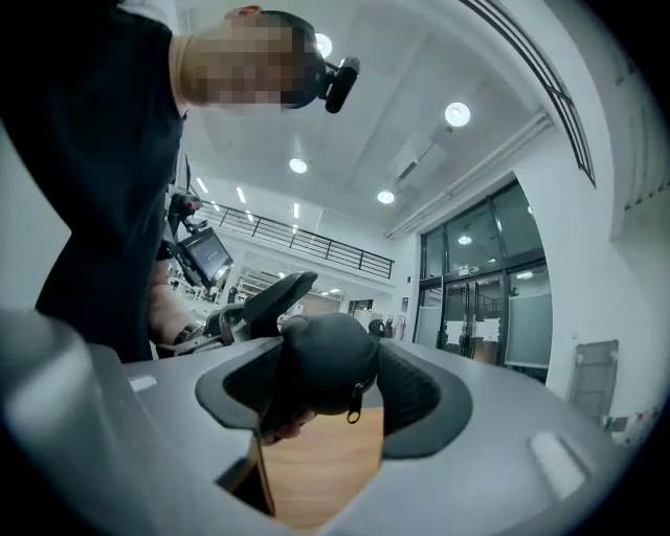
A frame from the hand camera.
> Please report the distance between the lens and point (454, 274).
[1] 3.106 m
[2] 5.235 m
1
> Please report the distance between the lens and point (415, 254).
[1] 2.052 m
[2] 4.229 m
2
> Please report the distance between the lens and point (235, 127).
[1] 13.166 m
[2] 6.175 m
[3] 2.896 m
3
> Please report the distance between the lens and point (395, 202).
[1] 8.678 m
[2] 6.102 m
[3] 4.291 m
3
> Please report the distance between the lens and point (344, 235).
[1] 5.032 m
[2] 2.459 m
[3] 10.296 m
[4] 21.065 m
1
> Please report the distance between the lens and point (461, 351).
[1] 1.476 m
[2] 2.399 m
2
